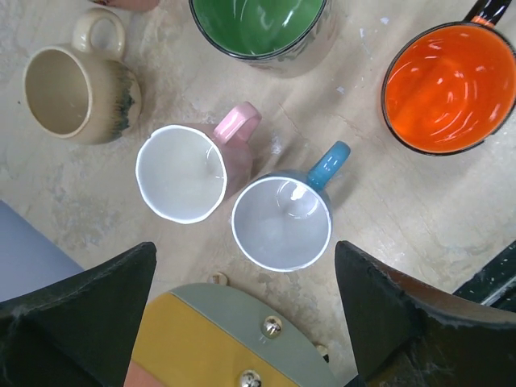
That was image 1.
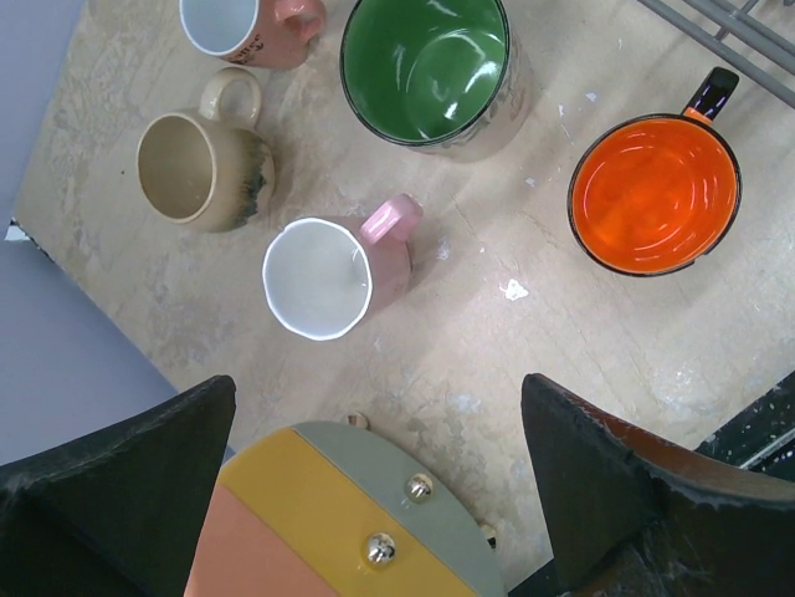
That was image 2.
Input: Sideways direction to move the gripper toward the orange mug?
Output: right
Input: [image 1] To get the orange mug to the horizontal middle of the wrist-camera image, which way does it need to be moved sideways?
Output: left
